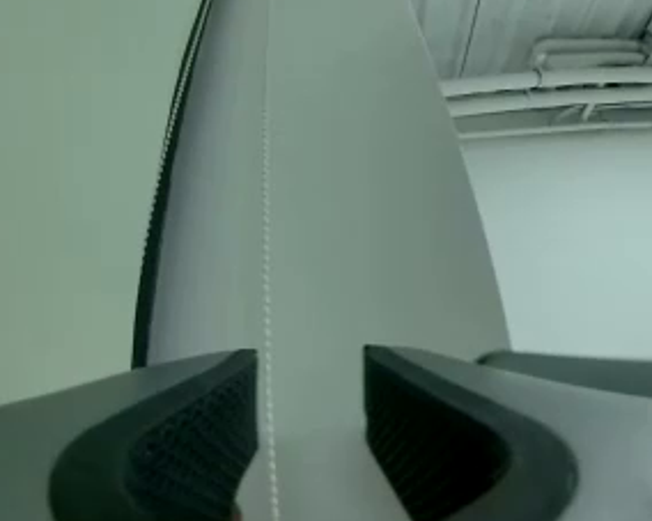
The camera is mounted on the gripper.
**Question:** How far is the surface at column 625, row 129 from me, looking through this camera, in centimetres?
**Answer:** 185.2 cm.

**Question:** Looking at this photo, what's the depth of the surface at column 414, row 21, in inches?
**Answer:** 11.3 in.

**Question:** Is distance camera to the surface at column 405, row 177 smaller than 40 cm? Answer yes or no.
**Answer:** Yes.

